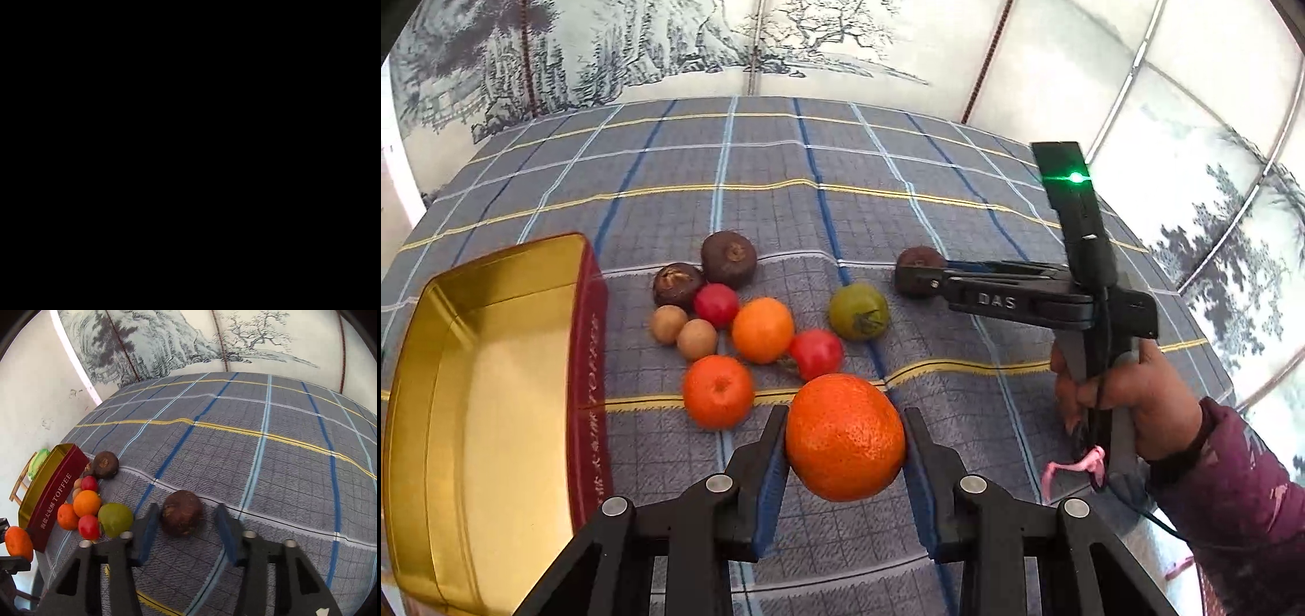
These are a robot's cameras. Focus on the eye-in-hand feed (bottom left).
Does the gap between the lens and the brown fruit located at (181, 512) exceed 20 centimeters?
no
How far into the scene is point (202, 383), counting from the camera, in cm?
Close to 34.2 centimeters.
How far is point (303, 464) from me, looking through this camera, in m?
I'd estimate 0.127 meters.
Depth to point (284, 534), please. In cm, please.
Approximately 9.4 centimeters.
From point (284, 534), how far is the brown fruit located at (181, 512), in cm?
Just about 9.0 centimeters.
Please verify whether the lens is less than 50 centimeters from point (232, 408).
yes
